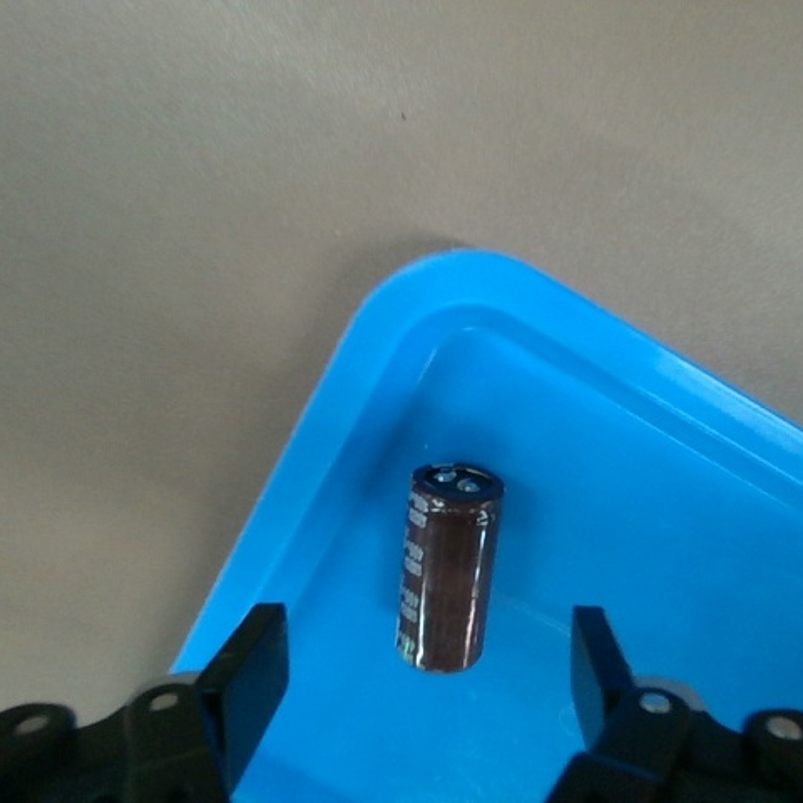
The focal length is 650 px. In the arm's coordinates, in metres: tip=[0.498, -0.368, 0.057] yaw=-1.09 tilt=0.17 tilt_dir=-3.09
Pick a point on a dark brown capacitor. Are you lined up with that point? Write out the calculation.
Dark brown capacitor: at (449, 564)
Going straight down, the gripper lands at: (442, 586)
Gap right in the image ≈ 0.003 m
Gap up in the image ≈ 0.008 m
Image right, in the arm's axes = (cos(yaw), sin(yaw)) = (cos(-1.09), sin(-1.09)) = (0.462, -0.887)
Image up, in the arm's axes = (-sin(yaw), cos(yaw)) = (0.887, 0.462)
Move = gap right × image right + gap up × image up = 0.003 × (0.462, -0.887) + 0.008 × (0.887, 0.462) = (0.008, 0.001) m
New position = tip + move = (0.498, -0.368) + (0.008, 0.001) = (0.506, -0.367) m
Distance to move = √(0.008² + 0.001²) = 0.008 m
Lined up (within 0.02 m)? 0.008 < 0.02, so yes
